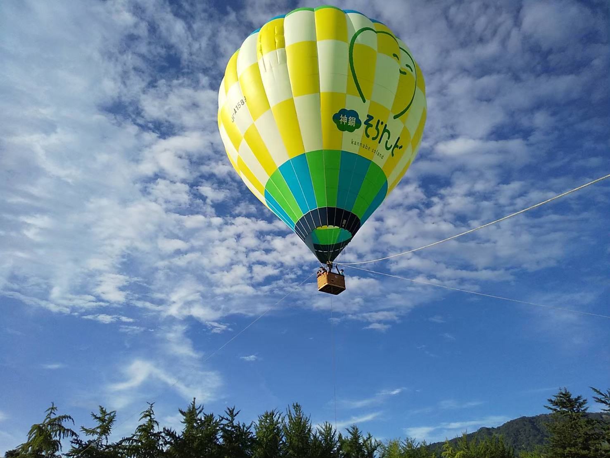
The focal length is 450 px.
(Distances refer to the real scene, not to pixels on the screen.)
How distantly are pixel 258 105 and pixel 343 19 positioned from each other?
4.63m

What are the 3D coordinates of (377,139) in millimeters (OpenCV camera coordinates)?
(2715, -3356, 16641)

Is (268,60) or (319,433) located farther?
(319,433)

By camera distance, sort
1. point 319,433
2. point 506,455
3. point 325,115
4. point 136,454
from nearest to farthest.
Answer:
point 325,115
point 136,454
point 319,433
point 506,455

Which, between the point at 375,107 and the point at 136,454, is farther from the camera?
the point at 136,454

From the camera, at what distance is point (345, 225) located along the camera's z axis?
16.5 m

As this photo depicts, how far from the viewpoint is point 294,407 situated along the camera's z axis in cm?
2664

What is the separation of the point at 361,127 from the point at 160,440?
17227 mm

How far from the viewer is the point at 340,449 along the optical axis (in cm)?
2662

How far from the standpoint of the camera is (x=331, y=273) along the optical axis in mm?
15898

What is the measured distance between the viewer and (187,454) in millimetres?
21891

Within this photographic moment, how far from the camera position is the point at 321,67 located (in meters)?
16.2

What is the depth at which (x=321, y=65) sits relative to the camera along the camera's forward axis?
16.2m

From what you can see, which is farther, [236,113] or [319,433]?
[319,433]

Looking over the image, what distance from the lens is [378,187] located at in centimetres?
1734

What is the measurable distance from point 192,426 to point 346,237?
13.9m

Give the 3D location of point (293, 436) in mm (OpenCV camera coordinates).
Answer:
(-629, 11690, 25141)

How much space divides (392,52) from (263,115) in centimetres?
552

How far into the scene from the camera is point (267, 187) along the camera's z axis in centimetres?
1772

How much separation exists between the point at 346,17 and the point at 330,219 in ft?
26.2

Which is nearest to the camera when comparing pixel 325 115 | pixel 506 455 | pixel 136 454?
pixel 325 115

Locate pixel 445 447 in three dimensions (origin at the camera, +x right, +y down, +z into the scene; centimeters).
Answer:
(1019, 1588, 3241)

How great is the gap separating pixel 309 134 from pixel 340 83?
209 centimetres
